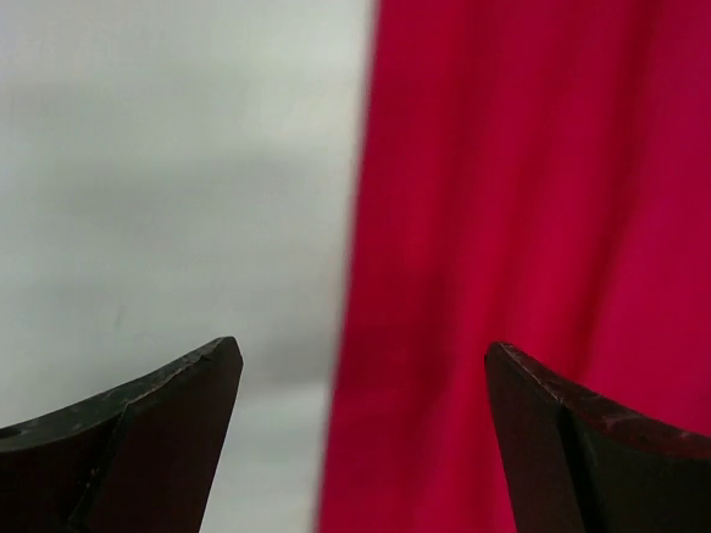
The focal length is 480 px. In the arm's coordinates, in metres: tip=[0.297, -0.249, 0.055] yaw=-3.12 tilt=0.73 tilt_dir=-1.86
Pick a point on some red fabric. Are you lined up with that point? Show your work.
Red fabric: pixel (566, 201)
Where the gripper would land if lowered straight down: (341, 326)
Offset right in the picture ≈ 0.084 m
Offset up in the picture ≈ 0.045 m
Picture right, in the arm's axes = (cos(yaw), sin(yaw)) = (cos(-3.12), sin(-3.12)) = (-1.000, -0.022)
Picture up, in the arm's axes = (-sin(yaw), cos(yaw)) = (0.022, -1.000)
Move = offset right × picture right + offset up × picture up = 0.084 × (-1.000, -0.022) + 0.045 × (0.022, -1.000) = (-0.083, -0.047) m
Goal = tip + move = (0.297, -0.249) + (-0.083, -0.047) = (0.214, -0.296) m
Length of the move = √((-0.083)² + (-0.047)²) = 0.095 m
Lined up (within 0.02 m)? 0.095 ≥ 0.02, so no
